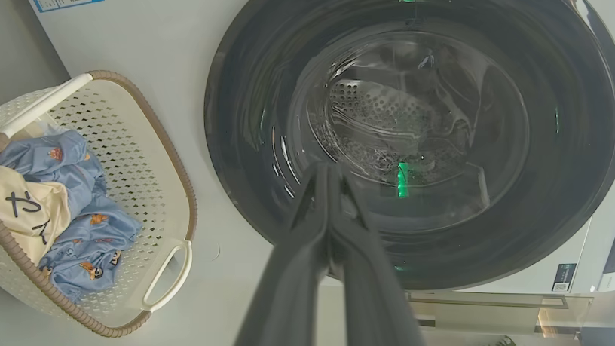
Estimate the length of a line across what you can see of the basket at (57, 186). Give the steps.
Physical span ≈ 30.2 cm
Edges: (2, 105), (147, 317)
Span in pixels = √((147 - 2)² + (317 - 105)²) = 257 px
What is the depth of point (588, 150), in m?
0.416
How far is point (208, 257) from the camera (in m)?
0.689
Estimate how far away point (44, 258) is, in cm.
43.7
